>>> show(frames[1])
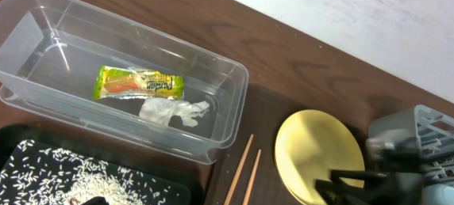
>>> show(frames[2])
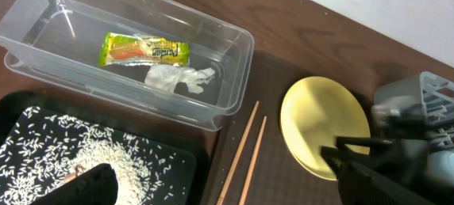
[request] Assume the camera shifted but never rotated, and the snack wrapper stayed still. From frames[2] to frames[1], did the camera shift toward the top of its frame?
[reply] yes
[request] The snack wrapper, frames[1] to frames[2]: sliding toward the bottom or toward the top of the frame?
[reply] toward the top
